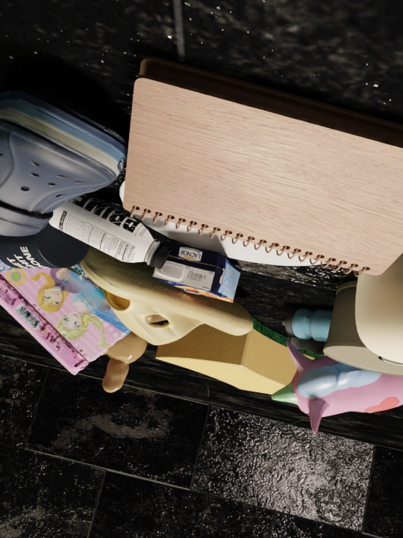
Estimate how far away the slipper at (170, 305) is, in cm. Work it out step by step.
Edge pixels: (80, 263), (248, 333)
Physical size across the view ≈ 22.0 cm
Size in the image = √((248 − 80)² + (333 − 263)²) = 182 px
Focal length ≈ 680 px
Distance = focal length × physical size ÷ size in the image = 680 × 22.0 ÷ 182 = 82.2 cm
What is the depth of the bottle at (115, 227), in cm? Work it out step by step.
Edge pixels: (58, 208), (166, 260)
Physical size across the view ≈ 11.4 cm
Size in the image = √((166 − 58)² + (260 − 208)²) = 120 px
Distance = focal length × physical size ÷ size in the image = 680 × 11.4 ÷ 120 = 64.6 cm
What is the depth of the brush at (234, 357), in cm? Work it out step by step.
Edge pixels: (162, 345), (281, 388)
Physical size across the view ≈ 20.9 cm
Size in the image = √((281 − 162)² + (388 − 345)²) = 127 px
Distance = focal length × physical size ÷ size in the image = 680 × 20.9 ÷ 127 = 111.9 cm
